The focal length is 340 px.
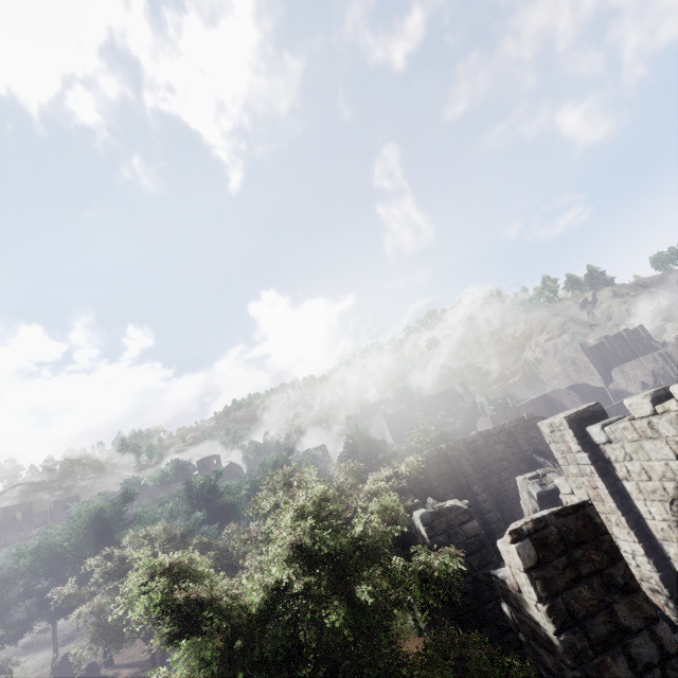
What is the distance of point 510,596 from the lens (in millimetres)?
4828

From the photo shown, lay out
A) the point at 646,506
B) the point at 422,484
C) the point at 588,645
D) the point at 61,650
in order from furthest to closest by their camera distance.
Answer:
the point at 61,650 > the point at 422,484 > the point at 646,506 > the point at 588,645

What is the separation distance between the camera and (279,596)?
5457mm

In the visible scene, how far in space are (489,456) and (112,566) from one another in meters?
23.6

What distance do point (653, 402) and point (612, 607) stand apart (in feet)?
17.3

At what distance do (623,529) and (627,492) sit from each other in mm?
1000

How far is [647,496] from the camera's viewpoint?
8.28 m

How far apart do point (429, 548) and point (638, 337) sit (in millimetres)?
66009

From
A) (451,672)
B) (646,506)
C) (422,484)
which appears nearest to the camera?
(451,672)

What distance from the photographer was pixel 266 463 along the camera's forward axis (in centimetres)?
4797

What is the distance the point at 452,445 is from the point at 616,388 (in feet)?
148

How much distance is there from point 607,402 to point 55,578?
6719 centimetres

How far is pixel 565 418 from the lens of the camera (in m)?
9.65

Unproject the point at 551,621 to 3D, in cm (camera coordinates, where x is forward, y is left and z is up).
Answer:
(401, -251, -334)

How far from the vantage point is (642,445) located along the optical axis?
8000mm

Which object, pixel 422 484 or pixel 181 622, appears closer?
pixel 181 622

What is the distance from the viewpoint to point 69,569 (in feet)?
95.1

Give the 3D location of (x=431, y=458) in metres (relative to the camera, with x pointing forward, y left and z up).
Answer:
(18.92, -5.17, -6.65)

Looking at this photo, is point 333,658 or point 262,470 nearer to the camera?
point 333,658

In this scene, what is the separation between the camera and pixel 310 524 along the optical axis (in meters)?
6.05

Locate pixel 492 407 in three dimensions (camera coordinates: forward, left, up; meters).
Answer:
(56.53, -25.53, -11.39)

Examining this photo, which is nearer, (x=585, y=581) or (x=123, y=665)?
(x=585, y=581)

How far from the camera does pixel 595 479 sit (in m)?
9.22
